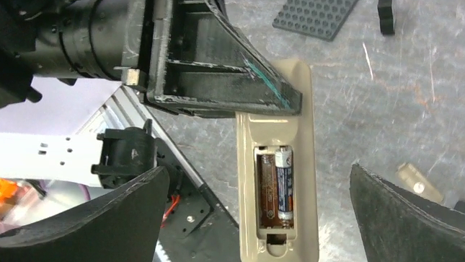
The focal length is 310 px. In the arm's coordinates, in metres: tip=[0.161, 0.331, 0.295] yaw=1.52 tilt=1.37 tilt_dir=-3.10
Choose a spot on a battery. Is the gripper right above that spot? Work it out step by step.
Battery: pixel (284, 168)
Going straight down, the gripper lands at: (288, 195)
Gap right in the image: about 0.001 m
Gap up in the image: about 0.014 m
Image right, in the arm's axes = (cos(yaw), sin(yaw)) = (cos(1.52), sin(1.52)) = (0.051, 0.999)
Image up, in the arm's axes = (-sin(yaw), cos(yaw)) = (-0.999, 0.051)
Move = gap right * image right + gap up * image up = 0.001 * (0.051, 0.999) + 0.014 * (-0.999, 0.051) = (-0.014, 0.002) m
Goal = tip + move = (0.161, 0.331) + (-0.014, 0.002) = (0.147, 0.333) m
Distance to move = sqrt((-0.014)^2 + 0.002^2) = 0.014 m
Lined up (within 0.02 m)? 0.014 < 0.02, so yes
